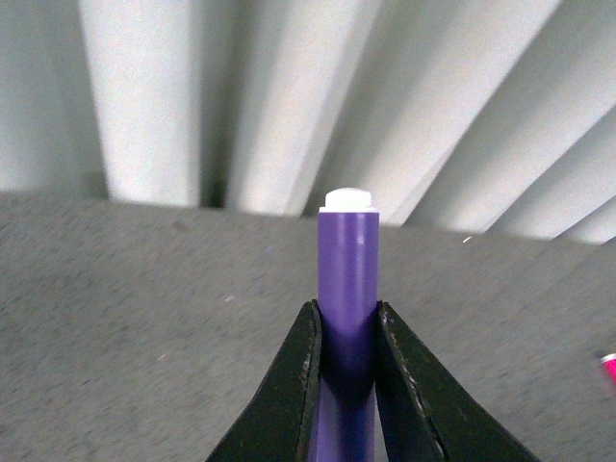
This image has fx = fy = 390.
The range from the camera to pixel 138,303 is 11.5 inches.
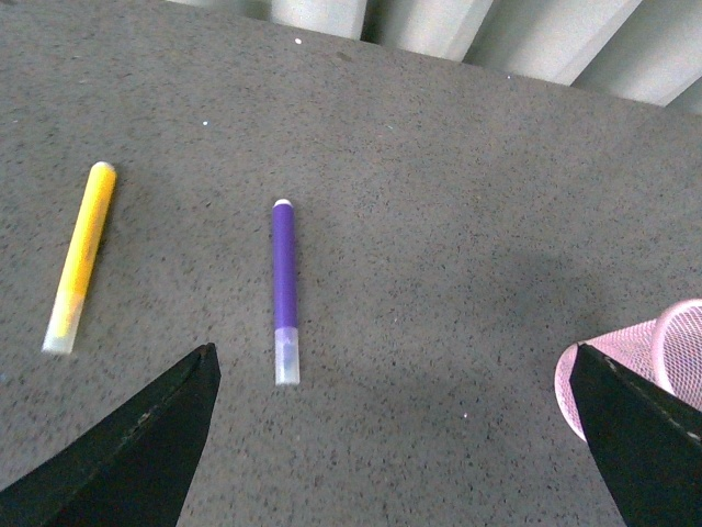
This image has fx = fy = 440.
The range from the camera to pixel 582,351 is 3.9 inches.
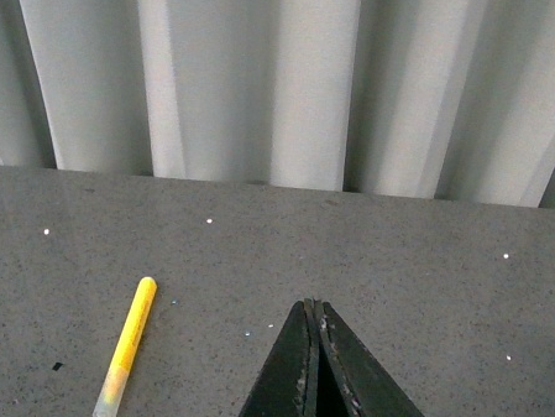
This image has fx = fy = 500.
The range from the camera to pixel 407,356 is 15.7 inches.
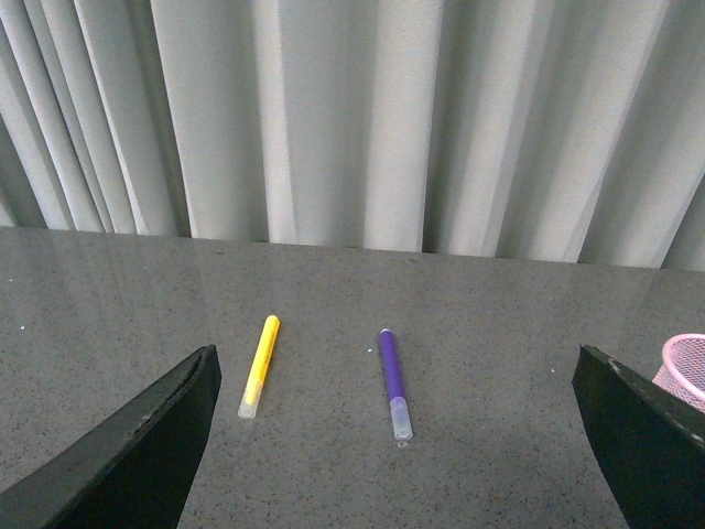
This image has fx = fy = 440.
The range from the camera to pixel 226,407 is 15.9 inches.
